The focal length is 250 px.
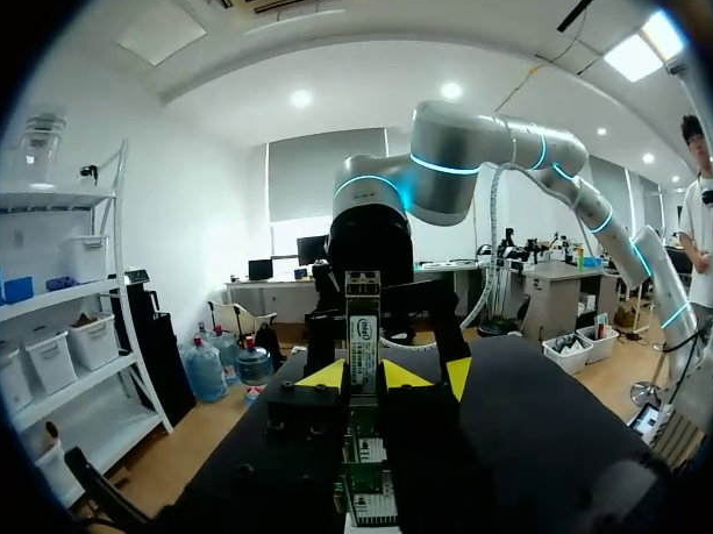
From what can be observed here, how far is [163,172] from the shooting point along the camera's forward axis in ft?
5.124

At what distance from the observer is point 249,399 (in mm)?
1459

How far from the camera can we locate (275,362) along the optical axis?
1909mm

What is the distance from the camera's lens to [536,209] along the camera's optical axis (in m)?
2.602

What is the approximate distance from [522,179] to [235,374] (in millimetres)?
3938

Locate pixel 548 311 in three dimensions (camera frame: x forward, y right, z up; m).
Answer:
(1.452, 1.490, -0.342)

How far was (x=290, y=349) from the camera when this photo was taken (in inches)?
97.75

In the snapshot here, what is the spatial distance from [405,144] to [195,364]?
3251 mm

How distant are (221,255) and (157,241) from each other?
0.987m

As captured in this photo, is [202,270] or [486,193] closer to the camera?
[202,270]

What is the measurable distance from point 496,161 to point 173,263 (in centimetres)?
237.6

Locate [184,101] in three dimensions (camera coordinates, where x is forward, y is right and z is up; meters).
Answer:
(1.448, -1.610, 1.532)

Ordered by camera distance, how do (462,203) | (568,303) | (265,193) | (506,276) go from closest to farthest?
(462,203), (568,303), (506,276), (265,193)

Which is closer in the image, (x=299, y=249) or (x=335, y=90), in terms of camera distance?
(x=335, y=90)

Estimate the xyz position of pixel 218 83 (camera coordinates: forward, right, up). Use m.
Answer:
(1.385, -1.189, 1.562)

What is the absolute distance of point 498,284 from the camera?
2226 mm

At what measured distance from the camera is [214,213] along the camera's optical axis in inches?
94.54

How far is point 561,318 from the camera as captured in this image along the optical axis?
1444 millimetres

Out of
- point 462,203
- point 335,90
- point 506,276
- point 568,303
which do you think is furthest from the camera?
point 506,276

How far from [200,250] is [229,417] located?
1670 millimetres

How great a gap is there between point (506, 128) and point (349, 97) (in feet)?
7.746

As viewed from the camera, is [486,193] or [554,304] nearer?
[554,304]

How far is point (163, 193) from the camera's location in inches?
62.89
